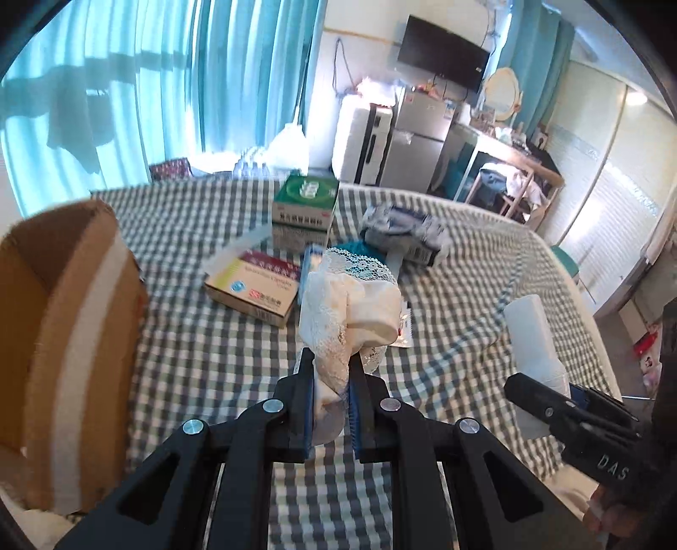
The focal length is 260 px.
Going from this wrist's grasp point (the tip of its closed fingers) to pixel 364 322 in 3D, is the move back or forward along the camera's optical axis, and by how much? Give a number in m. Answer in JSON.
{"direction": "back", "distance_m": 0.033}

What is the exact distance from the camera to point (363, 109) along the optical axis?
1290 millimetres

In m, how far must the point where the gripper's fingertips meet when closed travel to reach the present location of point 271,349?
0.16

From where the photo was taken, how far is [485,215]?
522 millimetres

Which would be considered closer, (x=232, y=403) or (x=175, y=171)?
(x=232, y=403)

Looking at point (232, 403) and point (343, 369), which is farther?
point (232, 403)

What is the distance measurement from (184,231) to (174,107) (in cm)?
166.9

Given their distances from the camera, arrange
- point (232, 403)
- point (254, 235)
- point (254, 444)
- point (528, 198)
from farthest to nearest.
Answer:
1. point (528, 198)
2. point (254, 235)
3. point (232, 403)
4. point (254, 444)

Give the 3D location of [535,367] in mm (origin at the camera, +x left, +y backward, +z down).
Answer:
(-134, -123, 50)

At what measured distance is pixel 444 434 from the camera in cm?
6.8

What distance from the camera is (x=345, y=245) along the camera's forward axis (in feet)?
1.26

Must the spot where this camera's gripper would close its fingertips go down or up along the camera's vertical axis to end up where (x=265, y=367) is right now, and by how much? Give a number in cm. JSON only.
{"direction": "down", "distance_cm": 4.8}

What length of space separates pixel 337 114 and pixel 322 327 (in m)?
2.04

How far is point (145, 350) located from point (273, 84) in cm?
200.5

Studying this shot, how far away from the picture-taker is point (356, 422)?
7.5 centimetres

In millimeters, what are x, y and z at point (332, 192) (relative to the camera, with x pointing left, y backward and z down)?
(-6, -333, -131)

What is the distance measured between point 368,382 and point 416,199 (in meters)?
0.44

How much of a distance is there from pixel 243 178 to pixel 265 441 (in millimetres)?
448

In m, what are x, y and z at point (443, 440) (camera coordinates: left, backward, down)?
(-0.036, -0.065, 0.047)

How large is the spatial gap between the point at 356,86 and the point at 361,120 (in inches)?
17.77

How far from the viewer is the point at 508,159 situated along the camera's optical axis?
1.42m

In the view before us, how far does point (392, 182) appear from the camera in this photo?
172.7 cm

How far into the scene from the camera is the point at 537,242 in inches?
20.18

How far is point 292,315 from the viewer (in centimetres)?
30.6

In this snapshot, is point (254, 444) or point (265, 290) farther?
point (265, 290)

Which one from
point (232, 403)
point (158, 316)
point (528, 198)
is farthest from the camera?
point (528, 198)

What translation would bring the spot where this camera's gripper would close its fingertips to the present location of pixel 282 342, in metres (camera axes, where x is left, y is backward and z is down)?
(0.051, -0.152, 0.024)
